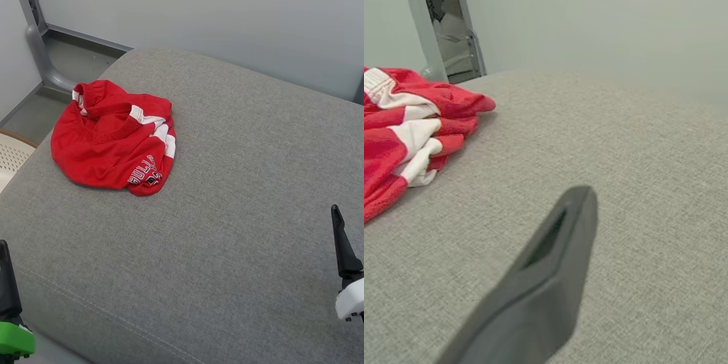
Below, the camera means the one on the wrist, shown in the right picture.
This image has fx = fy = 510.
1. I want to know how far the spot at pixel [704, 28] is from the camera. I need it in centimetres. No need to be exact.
About 74 centimetres
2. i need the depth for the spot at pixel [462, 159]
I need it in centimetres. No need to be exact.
About 41 centimetres
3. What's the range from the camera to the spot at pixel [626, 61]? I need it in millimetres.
About 905 millimetres
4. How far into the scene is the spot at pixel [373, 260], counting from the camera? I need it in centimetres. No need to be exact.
About 32 centimetres
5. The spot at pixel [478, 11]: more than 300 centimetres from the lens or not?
No
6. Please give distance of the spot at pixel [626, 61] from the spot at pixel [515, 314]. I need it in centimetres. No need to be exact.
About 87 centimetres
